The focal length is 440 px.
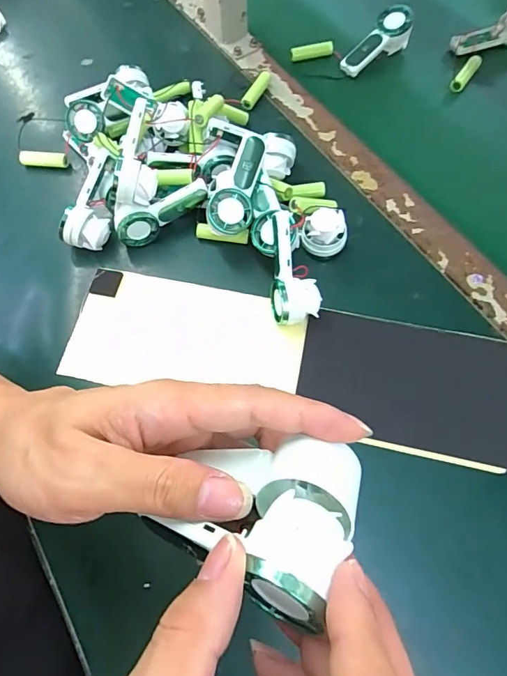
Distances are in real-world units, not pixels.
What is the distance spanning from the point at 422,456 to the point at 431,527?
0.164 feet

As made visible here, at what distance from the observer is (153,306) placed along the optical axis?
0.419 meters

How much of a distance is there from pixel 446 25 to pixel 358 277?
0.387 meters

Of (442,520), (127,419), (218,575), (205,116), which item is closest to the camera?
(218,575)

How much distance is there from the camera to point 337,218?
0.400 metres

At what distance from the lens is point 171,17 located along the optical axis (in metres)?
0.598

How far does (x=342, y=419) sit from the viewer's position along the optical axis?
196 mm

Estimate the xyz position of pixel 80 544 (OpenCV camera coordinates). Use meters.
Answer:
(-0.134, 0.158, 0.342)

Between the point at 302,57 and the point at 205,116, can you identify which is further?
the point at 302,57

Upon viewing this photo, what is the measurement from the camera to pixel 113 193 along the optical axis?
0.412m

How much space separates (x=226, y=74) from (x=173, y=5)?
0.600ft

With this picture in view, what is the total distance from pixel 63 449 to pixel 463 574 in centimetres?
30.3

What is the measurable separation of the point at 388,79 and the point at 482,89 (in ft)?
0.360

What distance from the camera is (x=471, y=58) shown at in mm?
528

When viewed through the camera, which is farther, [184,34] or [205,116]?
[184,34]

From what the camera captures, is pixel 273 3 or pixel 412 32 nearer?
pixel 412 32

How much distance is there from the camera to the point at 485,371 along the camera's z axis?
1.250 feet

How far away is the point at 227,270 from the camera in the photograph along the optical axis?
0.430 m

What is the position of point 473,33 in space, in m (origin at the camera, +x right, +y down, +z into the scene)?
(0.267, -0.373, 0.541)

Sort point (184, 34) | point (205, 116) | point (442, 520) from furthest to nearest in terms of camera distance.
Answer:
point (184, 34)
point (205, 116)
point (442, 520)

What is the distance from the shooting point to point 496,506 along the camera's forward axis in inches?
13.84

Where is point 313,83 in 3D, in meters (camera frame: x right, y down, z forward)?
(0.075, -0.327, 0.558)

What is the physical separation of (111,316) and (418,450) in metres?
0.291
